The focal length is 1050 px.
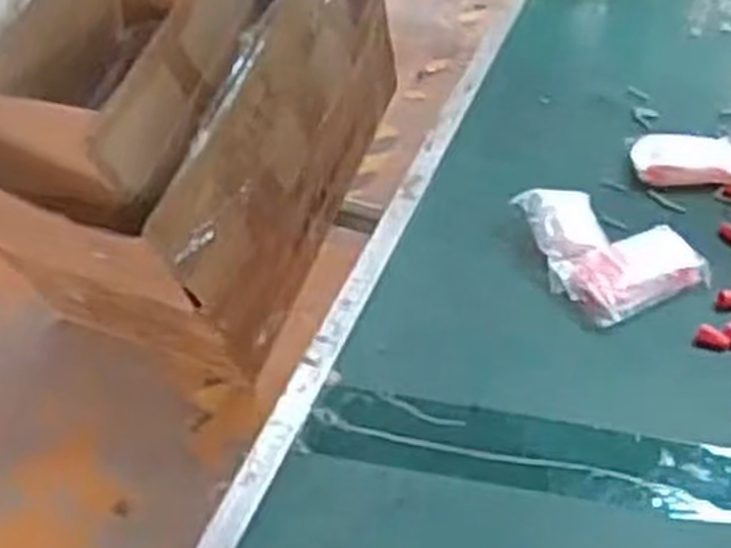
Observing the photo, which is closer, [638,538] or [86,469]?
[638,538]

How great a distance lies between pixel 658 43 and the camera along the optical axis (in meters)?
1.056

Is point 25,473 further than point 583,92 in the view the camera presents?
Yes

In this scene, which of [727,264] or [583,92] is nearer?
[727,264]

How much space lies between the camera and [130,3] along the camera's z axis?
5.632ft

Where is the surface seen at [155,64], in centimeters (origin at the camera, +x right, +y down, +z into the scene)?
(-27.7, -27.8, 138.8)

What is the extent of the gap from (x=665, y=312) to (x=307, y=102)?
890 mm

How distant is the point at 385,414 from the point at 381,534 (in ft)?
0.309

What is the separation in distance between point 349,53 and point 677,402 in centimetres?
103.8

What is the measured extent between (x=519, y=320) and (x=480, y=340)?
0.035 meters

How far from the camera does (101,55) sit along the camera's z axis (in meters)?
1.662

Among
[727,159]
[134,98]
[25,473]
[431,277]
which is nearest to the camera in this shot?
[431,277]

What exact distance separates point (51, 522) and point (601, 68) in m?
0.979

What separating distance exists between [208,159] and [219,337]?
0.323 meters

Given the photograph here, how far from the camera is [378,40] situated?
1.693 m

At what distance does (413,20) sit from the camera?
264.6 centimetres

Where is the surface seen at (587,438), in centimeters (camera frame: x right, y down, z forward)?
(13.9, 10.3, 65.6)

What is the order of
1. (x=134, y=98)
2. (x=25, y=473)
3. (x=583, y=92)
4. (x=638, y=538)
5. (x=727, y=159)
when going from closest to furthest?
(x=638, y=538), (x=727, y=159), (x=583, y=92), (x=134, y=98), (x=25, y=473)

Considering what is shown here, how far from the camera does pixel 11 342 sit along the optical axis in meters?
1.768

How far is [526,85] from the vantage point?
99.2 centimetres

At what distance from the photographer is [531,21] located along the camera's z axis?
3.562 feet

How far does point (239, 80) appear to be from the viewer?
137.6 cm

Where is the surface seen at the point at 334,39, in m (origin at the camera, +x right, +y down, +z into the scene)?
(-0.045, -0.350, 1.555)
